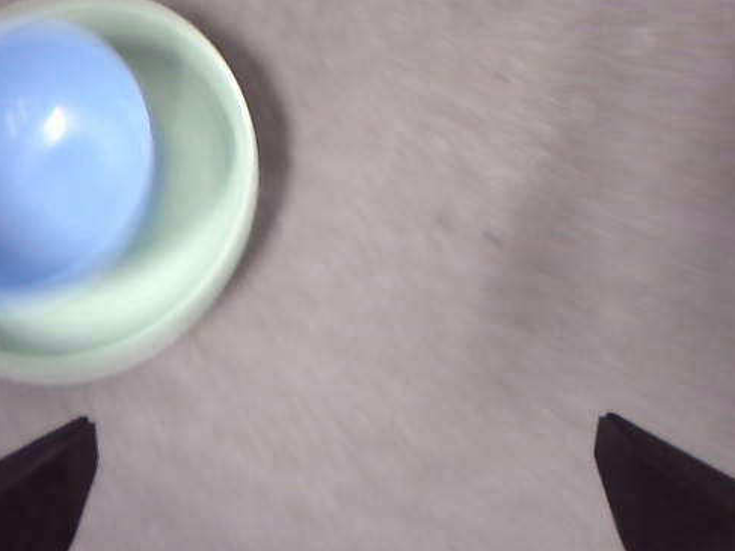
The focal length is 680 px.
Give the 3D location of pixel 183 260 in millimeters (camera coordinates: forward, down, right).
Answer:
(343, -8, -94)

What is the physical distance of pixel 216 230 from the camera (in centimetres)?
34.4

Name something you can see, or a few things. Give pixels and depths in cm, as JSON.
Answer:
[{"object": "bowl", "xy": [17, 157], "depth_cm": 34.9}]

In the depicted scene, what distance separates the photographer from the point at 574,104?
336mm

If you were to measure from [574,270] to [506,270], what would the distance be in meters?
0.031

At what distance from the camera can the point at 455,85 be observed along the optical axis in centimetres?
34.5

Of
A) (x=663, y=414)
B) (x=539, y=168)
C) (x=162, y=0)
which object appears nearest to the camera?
(x=663, y=414)

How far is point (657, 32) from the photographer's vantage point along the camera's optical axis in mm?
337

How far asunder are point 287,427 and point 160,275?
0.100 m

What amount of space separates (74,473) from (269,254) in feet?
0.769

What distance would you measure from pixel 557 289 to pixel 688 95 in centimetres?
11.2

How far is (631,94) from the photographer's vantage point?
334 millimetres

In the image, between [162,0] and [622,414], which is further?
[162,0]

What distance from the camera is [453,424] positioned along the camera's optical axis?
32.0 cm

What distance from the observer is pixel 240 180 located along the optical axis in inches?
13.43

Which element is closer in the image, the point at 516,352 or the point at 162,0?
the point at 516,352

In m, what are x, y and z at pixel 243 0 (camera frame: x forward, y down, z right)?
(0.368, -0.149, -0.067)

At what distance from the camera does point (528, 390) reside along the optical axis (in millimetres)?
319
